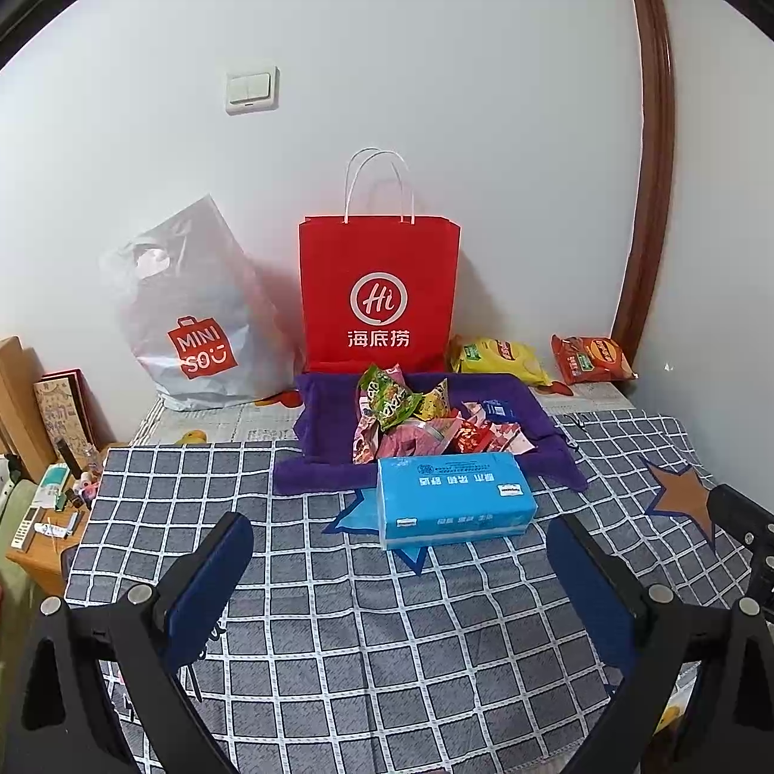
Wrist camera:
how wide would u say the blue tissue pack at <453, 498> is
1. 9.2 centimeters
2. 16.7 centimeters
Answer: 1
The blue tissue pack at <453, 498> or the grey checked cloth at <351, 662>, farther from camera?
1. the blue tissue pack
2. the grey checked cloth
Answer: 1
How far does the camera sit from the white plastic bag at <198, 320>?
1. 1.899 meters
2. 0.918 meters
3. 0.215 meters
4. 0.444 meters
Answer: 4
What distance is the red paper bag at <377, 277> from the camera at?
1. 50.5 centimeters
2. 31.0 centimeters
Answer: 1
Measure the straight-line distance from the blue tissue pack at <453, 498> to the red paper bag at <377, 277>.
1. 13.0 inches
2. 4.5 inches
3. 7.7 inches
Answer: 1
